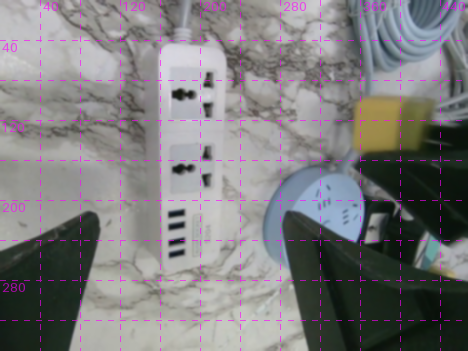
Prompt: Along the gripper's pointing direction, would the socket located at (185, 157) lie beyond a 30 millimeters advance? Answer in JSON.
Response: {"estimate": true}

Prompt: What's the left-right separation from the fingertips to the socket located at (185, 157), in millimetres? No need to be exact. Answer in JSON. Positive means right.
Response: {"right_mm": -8}

